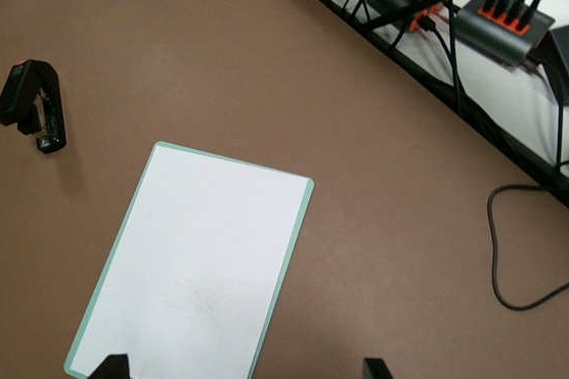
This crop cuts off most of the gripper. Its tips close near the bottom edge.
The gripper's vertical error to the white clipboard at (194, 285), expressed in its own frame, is 5 cm down.
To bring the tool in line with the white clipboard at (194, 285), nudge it left.
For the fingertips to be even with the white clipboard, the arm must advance 30 cm.
